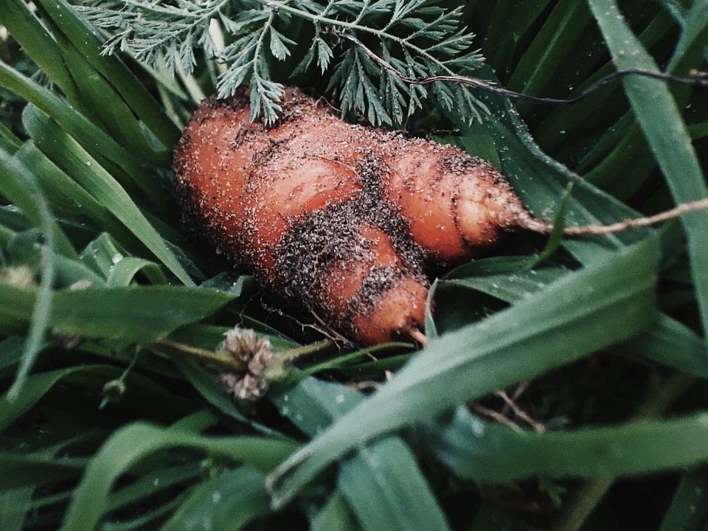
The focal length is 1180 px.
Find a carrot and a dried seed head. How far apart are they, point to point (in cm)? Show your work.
Carrot: pixel (345, 211), depth ≈ 29.9 cm
Dried seed head: pixel (251, 365), depth ≈ 27.1 cm
Gap in the image plane ≈ 4.1 cm
Depth gap = 29.9 − 27.1 = 2.8 cm
Straight-line distance = √(gap in the image plane² + depth gap²) = √(4.1² + 2.8²) = 5.0 cm
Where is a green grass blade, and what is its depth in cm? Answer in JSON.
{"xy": [666, 155], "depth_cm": 25.7}
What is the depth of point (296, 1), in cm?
32.3
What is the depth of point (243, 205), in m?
0.309
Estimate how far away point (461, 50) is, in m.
0.320
